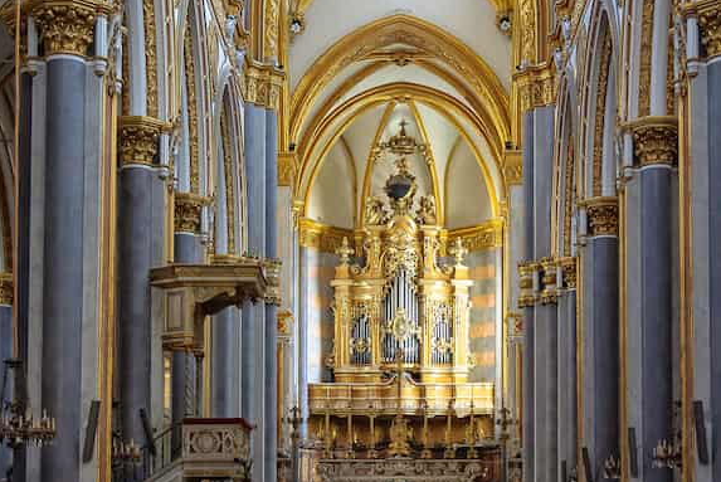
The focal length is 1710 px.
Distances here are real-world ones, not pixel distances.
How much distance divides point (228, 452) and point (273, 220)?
15.6 metres

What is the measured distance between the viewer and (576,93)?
101 ft

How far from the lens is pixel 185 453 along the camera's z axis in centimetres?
2256

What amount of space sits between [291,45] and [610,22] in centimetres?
1891

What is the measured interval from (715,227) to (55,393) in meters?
7.25

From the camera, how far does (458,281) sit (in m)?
53.8

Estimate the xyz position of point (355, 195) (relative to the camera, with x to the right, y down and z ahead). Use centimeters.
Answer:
(-16, -149, 5619)

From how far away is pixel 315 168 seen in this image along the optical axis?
52.1 metres

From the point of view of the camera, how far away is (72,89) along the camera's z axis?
18475mm

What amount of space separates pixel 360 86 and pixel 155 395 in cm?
2849

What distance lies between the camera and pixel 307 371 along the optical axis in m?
52.7

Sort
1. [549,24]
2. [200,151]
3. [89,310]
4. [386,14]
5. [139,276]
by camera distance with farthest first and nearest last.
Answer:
[386,14] → [549,24] → [200,151] → [139,276] → [89,310]

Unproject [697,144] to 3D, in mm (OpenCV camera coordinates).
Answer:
(3689, -1060, 18624)

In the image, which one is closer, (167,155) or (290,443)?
(167,155)

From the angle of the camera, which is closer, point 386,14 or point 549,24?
point 549,24

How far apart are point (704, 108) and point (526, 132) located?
1838 centimetres

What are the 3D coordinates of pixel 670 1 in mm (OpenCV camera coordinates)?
(4092, -3161, 22489)

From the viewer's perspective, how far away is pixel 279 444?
150 feet

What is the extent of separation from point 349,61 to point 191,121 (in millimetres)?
18859

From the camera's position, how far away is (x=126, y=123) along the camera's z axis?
22368mm

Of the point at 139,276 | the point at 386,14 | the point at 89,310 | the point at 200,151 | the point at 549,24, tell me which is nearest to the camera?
the point at 89,310

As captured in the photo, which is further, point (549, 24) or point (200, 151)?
point (549, 24)

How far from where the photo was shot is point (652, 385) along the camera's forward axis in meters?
22.5
